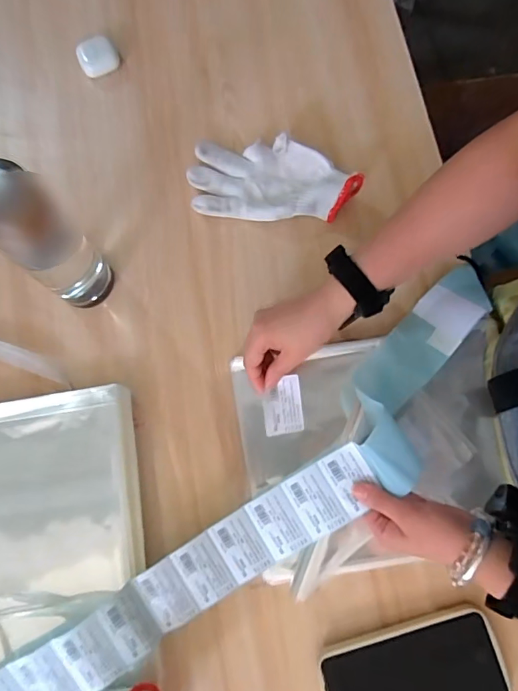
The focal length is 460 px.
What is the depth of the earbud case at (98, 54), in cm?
58.7
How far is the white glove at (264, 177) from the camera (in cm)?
52.7
